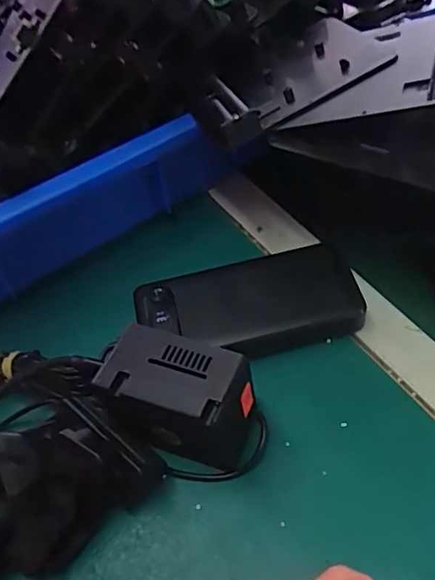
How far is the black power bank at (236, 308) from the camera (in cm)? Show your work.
Endpoints: (139, 323), (352, 272)
Real size ≈ 15.7 cm
Size in pixels = √((352 - 139)² + (323 - 272)²) = 219 px
Focal length ≈ 540 px
Distance = focal length × real size / size in pixels = 540 × 15.7 / 219 = 38.7 cm
